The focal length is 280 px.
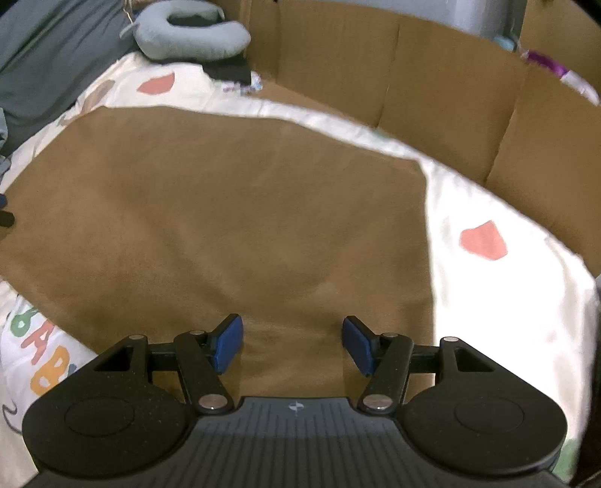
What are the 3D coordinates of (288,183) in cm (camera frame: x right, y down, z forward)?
(-0.7, -7.0, 27.5)

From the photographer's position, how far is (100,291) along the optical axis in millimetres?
180

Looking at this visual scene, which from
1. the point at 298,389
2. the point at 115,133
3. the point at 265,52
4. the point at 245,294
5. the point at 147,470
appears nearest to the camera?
the point at 147,470

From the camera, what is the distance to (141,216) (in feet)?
0.774

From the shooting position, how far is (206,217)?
0.788ft

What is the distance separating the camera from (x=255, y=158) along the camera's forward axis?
30.4 centimetres

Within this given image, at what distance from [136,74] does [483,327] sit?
691 mm

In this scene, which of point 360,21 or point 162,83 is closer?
point 360,21

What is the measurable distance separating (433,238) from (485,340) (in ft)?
0.371

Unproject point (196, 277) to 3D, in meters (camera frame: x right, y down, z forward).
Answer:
(-0.074, 0.018, 0.199)

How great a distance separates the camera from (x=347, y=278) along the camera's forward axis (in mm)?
206

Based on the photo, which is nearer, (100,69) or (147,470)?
(147,470)

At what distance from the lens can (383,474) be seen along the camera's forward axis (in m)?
0.036

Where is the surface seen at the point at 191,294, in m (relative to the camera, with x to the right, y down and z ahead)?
(-0.075, 0.029, 0.189)

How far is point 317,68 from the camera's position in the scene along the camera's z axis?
1.600ft

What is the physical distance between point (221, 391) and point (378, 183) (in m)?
0.271

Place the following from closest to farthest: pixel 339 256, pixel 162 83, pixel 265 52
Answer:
pixel 339 256 → pixel 162 83 → pixel 265 52

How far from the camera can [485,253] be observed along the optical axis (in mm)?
246

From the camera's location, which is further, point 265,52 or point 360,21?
point 265,52

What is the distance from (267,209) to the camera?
25.0cm

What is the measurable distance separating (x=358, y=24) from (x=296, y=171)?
1.126 feet

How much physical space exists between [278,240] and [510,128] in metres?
0.337

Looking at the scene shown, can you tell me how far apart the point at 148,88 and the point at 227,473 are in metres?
0.569
